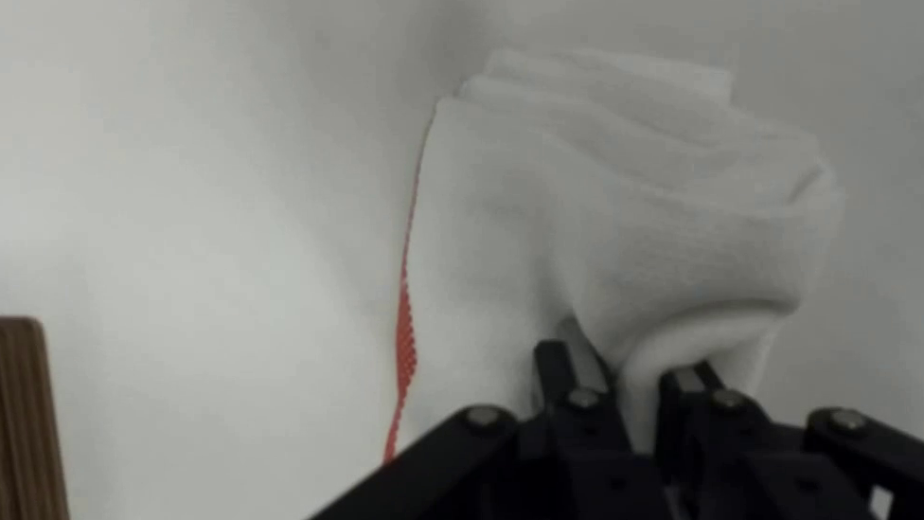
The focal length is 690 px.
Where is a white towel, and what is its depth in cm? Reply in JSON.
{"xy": [627, 208], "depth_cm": 14.2}
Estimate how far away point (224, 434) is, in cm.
22.4
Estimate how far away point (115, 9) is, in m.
0.206
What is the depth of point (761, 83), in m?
0.169
